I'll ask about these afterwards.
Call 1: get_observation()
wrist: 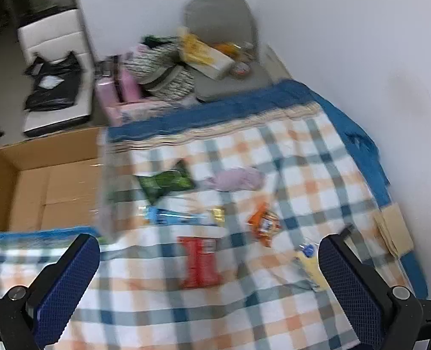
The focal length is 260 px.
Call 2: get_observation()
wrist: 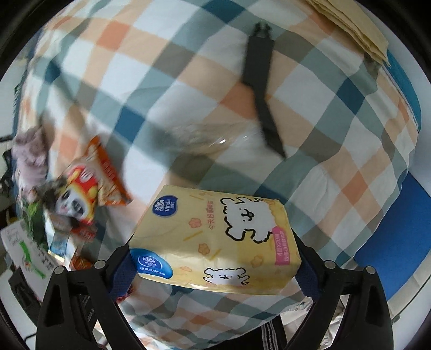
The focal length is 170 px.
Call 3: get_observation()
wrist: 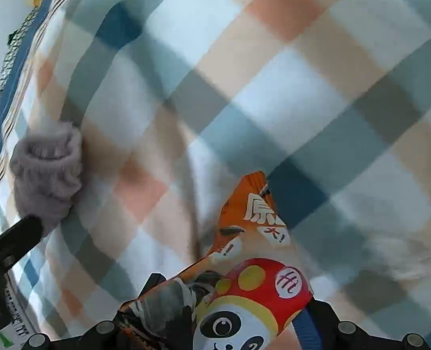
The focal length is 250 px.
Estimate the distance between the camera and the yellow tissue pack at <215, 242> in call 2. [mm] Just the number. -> 79
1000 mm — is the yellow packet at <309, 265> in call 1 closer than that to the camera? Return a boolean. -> True
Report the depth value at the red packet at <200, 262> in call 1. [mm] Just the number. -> 506
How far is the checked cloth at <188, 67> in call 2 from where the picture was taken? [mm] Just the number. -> 106
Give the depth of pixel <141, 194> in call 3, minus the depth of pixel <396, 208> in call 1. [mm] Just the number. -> -416
